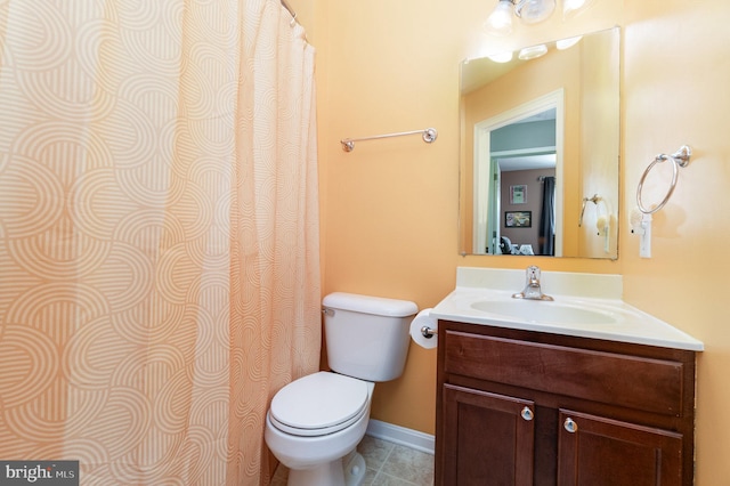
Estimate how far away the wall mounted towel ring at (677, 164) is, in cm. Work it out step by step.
Opposite edges: (684, 145), (647, 214)
True span ≈ 20.3 cm
Span in the image = √((684 - 647)² + (214 - 145)²) = 78 px
Focal length ≈ 290 px
Distance from the camera = focal length · true span / span in the image = 290 · 20.3 / 78 = 75.5 cm
